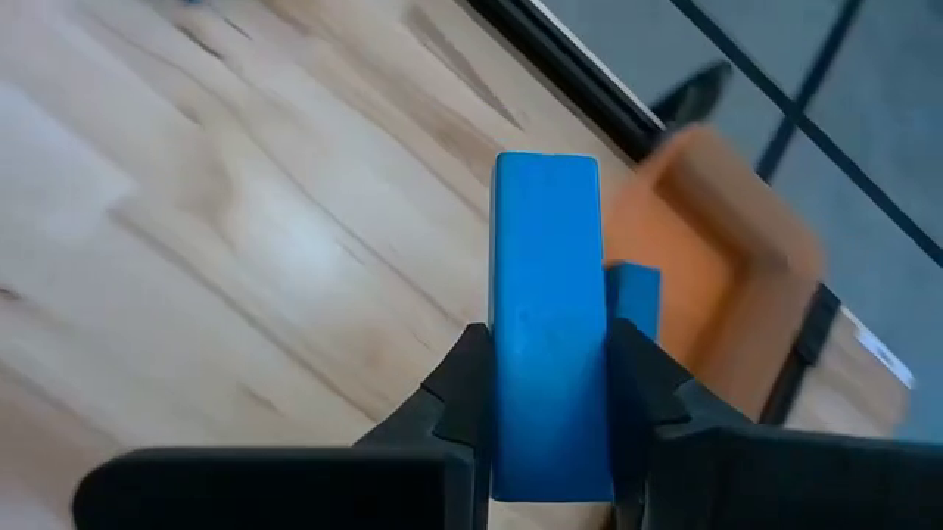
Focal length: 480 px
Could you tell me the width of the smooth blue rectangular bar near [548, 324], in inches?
Around 0.9 inches across.
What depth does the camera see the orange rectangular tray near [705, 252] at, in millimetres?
I'd say 351 millimetres.
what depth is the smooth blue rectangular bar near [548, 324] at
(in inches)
I'd say 3.8 inches.
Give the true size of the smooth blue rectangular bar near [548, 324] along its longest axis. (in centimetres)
Estimated 7.4 centimetres.
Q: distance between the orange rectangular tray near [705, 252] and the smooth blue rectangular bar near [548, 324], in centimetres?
Around 29.7 centimetres, point to point.
